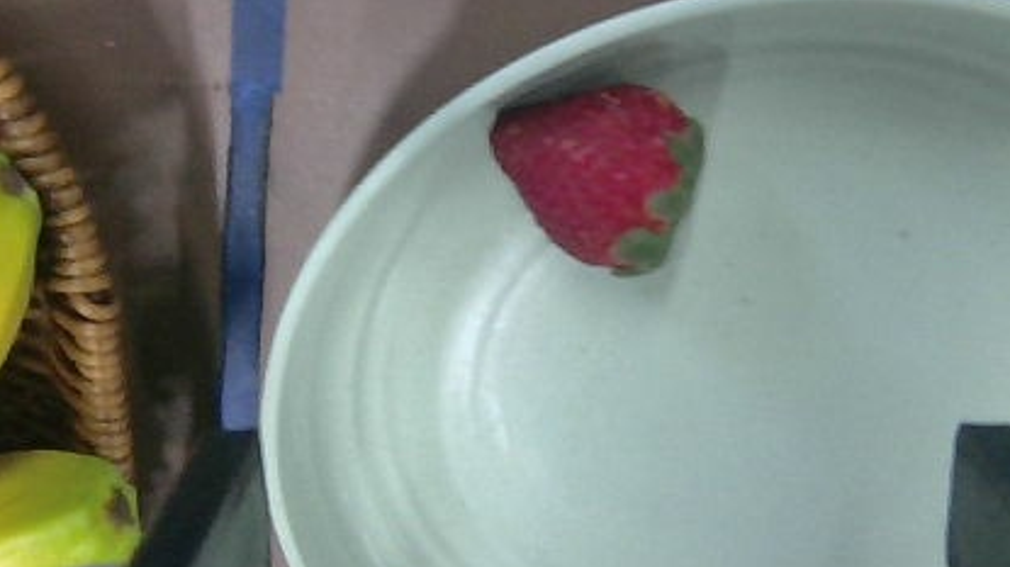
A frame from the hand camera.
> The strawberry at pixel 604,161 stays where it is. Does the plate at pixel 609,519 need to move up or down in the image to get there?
up
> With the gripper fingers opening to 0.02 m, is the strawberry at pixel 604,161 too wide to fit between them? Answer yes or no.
yes
